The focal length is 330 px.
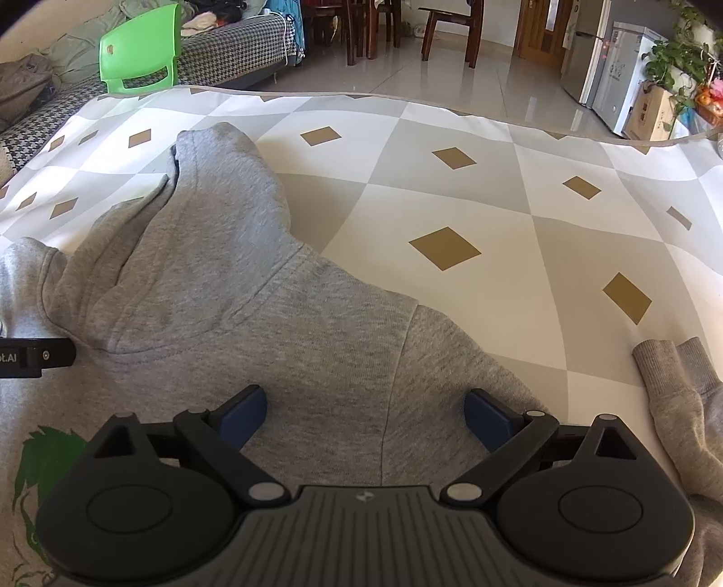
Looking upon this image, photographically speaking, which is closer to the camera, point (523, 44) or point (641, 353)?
point (641, 353)

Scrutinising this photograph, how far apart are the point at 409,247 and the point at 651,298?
22.5cm

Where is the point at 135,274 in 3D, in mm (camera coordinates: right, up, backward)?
(-145, 25, -178)

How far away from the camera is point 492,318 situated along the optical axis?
0.196 m

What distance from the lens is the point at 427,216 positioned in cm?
28.0

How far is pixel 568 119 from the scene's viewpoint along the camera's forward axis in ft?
4.637

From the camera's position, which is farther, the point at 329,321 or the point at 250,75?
the point at 250,75

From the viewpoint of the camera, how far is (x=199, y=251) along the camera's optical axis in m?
0.184

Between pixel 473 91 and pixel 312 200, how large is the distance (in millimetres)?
1749

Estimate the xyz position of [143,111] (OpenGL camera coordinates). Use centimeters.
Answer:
(-43.3, 39.8, -46.9)

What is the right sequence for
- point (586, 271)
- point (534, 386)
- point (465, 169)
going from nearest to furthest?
point (534, 386) → point (586, 271) → point (465, 169)

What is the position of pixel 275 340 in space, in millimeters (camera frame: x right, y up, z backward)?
(-38, -12, -144)

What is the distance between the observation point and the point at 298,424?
12.9 centimetres

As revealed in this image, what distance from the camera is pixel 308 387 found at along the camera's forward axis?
13.3 centimetres

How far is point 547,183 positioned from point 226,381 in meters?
0.395

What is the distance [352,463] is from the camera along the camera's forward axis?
0.122 metres

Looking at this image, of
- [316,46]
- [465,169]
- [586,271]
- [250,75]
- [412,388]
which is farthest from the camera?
[316,46]

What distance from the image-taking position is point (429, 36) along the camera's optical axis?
1793 mm

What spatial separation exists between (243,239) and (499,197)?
26.1cm

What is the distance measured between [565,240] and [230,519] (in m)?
0.324

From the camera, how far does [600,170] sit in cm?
36.5

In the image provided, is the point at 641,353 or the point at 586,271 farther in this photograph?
the point at 586,271

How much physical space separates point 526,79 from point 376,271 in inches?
109.16
